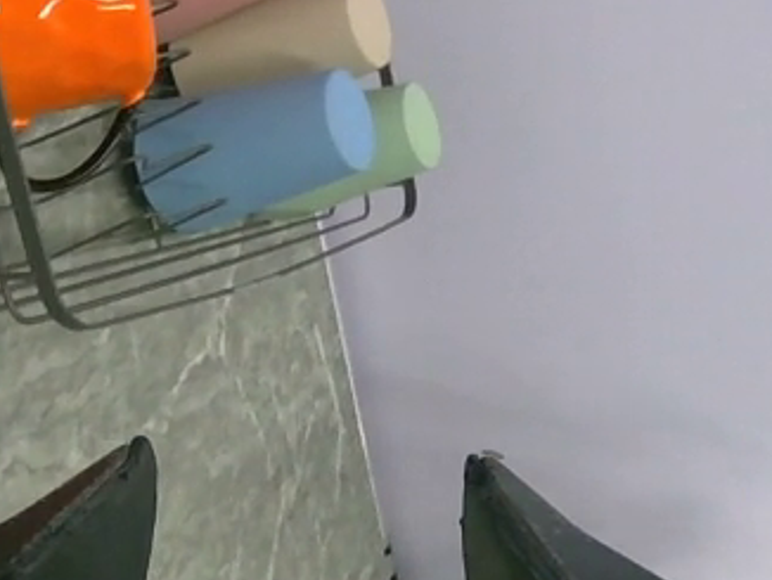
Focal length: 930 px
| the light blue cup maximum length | 0.145 metres |
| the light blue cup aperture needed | 0.070 metres |
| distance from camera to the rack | 0.555 metres |
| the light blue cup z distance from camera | 0.527 metres |
